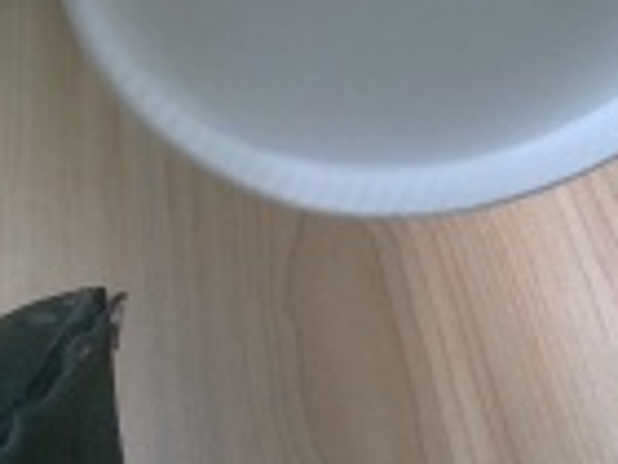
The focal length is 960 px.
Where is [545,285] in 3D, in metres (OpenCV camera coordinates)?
(0.049, 0.011, 0.199)

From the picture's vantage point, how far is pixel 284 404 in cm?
19.7

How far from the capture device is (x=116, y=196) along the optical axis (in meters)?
0.24

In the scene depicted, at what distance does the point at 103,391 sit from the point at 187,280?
129 mm

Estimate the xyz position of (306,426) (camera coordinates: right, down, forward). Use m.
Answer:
(0.000, 0.040, 0.194)

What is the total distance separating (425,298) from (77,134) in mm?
108

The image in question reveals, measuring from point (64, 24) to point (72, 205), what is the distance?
0.221 ft

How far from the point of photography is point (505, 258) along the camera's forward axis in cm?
20.4

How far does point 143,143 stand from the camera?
0.817 ft

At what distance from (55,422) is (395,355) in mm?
124

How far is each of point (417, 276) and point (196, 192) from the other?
2.40 inches

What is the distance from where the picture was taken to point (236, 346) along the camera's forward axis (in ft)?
0.68

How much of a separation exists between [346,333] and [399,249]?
0.02 metres

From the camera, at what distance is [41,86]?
0.886ft

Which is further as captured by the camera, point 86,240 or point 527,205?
point 86,240

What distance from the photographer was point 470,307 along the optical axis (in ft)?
0.66

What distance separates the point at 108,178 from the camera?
0.24 metres

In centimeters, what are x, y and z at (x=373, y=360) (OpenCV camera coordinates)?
(1.3, 2.7, 19.9)

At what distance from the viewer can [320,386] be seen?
0.650 feet
